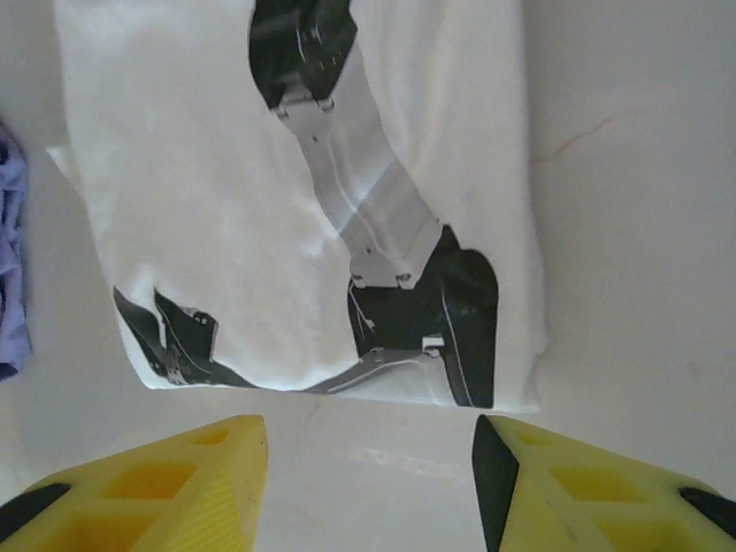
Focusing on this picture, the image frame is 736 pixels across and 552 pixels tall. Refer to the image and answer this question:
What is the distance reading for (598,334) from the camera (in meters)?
0.19

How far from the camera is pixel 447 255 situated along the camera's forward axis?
176 mm

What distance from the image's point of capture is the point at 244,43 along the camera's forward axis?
209mm

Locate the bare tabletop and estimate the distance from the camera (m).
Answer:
(621, 173), 0.173 m

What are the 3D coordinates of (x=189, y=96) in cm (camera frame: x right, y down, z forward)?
(-9.0, -9.2, 22.8)

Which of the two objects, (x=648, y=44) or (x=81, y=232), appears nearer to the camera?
(x=648, y=44)

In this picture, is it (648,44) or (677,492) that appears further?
(648,44)

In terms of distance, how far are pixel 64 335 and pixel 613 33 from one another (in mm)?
403

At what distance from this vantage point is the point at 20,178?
33.2cm

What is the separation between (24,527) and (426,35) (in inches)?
7.05

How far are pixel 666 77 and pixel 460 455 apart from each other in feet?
0.60

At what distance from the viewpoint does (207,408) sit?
29.8 centimetres

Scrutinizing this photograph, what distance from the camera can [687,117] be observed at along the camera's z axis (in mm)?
161

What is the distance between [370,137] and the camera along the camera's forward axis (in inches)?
7.35

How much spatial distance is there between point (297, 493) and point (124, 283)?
0.16 meters

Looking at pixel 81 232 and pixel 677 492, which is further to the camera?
pixel 81 232

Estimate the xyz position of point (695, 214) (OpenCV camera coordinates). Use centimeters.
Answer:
(12.2, -2.3, 16.5)

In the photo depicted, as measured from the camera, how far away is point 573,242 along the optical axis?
0.604ft
